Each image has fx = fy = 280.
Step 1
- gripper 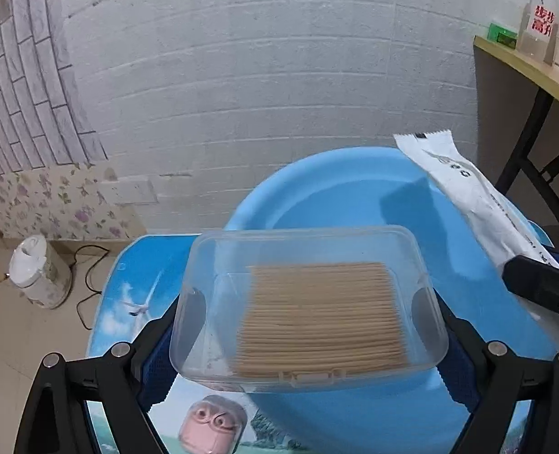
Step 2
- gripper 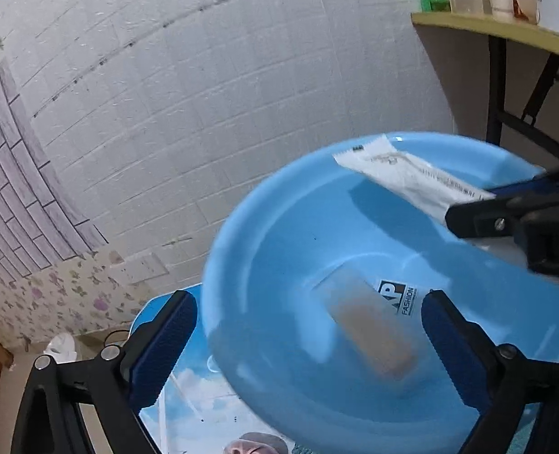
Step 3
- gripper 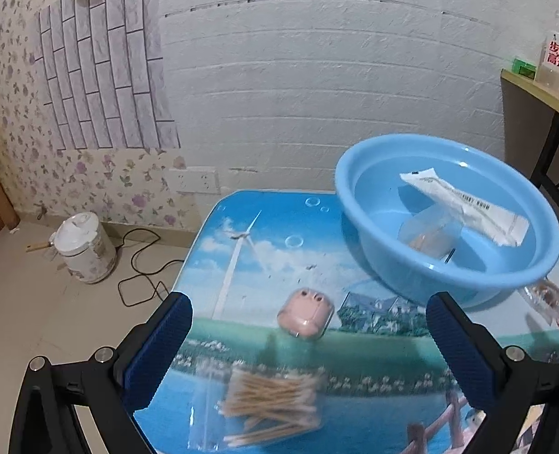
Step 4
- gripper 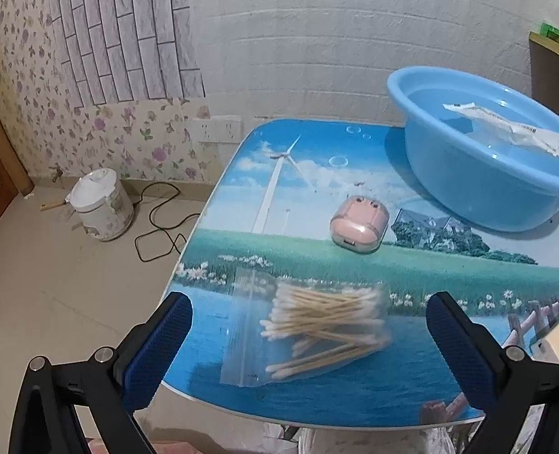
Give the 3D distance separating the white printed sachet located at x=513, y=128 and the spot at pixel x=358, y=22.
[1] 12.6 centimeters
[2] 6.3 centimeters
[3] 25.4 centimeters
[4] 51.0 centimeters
4
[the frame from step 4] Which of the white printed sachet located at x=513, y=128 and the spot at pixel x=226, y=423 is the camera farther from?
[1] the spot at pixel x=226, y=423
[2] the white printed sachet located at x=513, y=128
1
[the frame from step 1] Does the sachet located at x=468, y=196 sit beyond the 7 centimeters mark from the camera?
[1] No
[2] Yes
2
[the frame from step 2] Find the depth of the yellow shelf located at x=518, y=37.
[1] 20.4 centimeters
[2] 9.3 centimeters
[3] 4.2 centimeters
1
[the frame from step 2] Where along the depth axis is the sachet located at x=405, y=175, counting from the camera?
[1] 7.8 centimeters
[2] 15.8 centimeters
2
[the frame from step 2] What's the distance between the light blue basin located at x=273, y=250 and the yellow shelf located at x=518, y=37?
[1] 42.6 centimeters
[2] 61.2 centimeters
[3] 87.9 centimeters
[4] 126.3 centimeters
1
